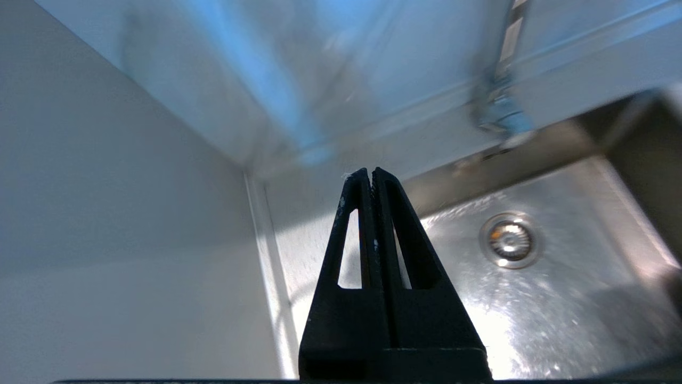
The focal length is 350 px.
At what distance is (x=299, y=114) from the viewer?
50.8cm

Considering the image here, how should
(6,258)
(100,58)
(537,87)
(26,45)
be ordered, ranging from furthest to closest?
1. (537,87)
2. (100,58)
3. (26,45)
4. (6,258)

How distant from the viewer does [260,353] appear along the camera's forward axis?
47.1 cm

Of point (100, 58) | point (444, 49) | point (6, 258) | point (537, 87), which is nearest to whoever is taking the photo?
point (6, 258)

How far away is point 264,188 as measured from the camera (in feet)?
2.06

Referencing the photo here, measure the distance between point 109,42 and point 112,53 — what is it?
1.2 centimetres

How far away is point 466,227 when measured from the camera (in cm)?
75.0

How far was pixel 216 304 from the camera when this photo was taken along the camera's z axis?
1.365ft

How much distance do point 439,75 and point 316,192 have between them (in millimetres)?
273

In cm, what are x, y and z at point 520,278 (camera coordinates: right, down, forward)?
(36.2, 16.7, 69.0)

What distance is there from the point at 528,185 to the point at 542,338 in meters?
0.31

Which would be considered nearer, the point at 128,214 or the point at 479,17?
the point at 128,214

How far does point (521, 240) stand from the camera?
2.334ft

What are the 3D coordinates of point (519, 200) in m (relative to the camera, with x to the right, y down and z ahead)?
(0.384, 0.012, 0.740)

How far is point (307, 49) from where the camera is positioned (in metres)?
0.41

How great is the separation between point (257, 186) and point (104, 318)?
376mm

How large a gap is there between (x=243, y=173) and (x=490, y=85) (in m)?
0.44

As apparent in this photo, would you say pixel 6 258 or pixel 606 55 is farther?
pixel 606 55

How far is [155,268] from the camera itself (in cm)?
34.1

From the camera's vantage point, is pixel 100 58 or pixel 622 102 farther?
pixel 622 102

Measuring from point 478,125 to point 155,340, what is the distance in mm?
548

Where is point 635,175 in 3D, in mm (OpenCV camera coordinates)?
(535, -36, 619)

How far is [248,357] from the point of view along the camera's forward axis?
1.452ft
